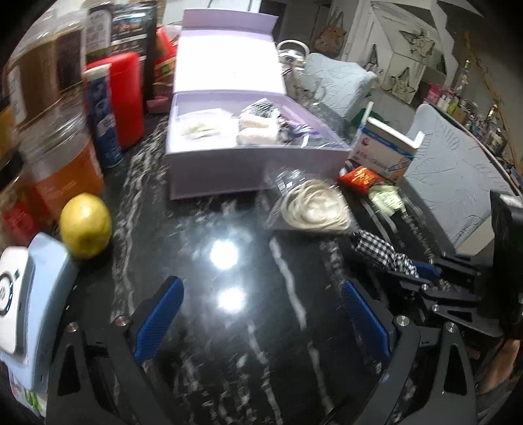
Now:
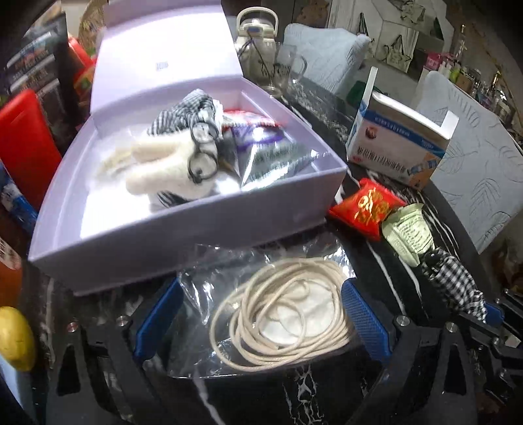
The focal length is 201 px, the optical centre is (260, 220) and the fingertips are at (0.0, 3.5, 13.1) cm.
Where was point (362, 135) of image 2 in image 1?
[359, 142]
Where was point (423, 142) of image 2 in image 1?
[399, 149]
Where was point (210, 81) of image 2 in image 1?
[264, 94]
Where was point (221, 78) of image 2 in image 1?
[270, 94]
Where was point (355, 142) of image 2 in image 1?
[355, 147]
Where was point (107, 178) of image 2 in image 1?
[194, 138]
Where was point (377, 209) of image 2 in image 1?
[366, 177]
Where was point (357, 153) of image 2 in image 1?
[356, 154]
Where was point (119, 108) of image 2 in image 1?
[199, 96]
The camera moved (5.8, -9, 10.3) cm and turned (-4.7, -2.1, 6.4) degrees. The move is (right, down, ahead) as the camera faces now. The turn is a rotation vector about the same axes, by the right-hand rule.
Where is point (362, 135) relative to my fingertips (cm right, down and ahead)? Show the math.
In image 1: (359, 142)
Lens distortion: too large to triangulate
Estimated depth ~ 18.7 cm
Right of the camera ~ 11.3 cm
Down from the camera ~ -9.5 cm
Offset = (right, down, depth) - fingertips = (11.3, -9.5, 18.7) - (0.0, 3.5, 13.1) = (11.3, -13.0, 5.6) cm
Between the fingers? no
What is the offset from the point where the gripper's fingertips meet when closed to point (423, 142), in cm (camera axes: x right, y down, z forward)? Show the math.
In image 1: (399, 149)
Lens distortion: too large to triangulate
Estimated depth ~ 15.8 cm
Right of the camera ~ 18.5 cm
Down from the camera ~ -8.9 cm
Offset = (right, down, depth) - fingertips = (18.5, -8.9, 15.8) - (0.0, 3.5, 13.1) = (18.5, -12.4, 2.7) cm
Between the fingers? no
